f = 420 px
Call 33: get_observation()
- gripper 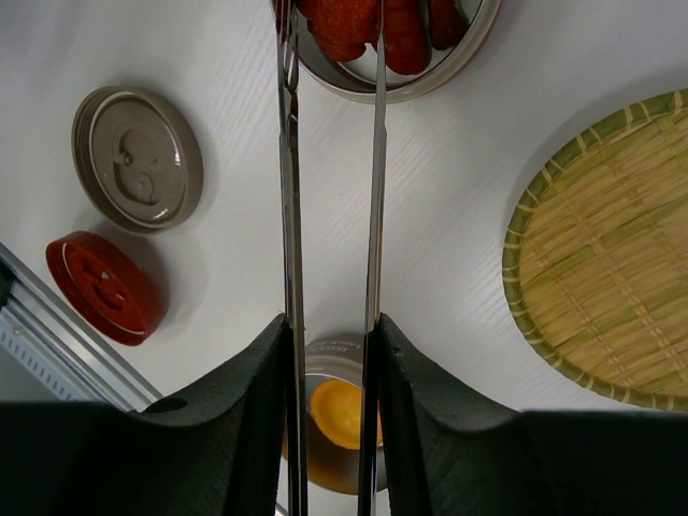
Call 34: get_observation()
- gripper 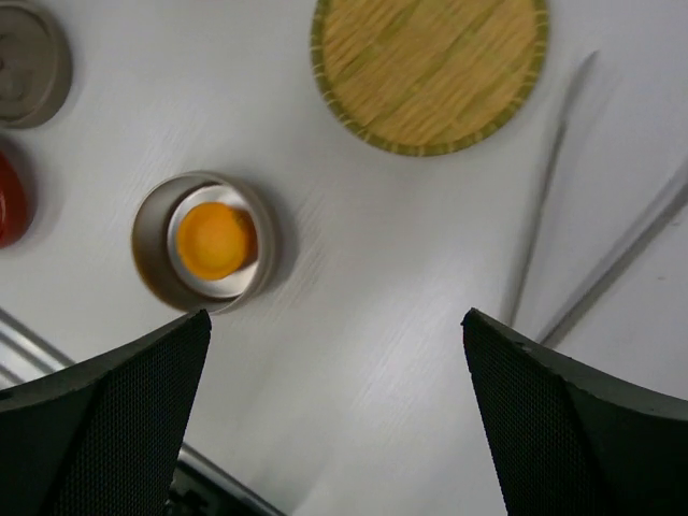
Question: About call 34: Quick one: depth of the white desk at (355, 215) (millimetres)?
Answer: Its depth is about 356 mm.

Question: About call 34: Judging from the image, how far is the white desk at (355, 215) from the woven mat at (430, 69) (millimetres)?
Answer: Looks like 129 mm.

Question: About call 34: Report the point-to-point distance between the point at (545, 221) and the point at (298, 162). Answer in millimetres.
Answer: Roughly 208 mm.

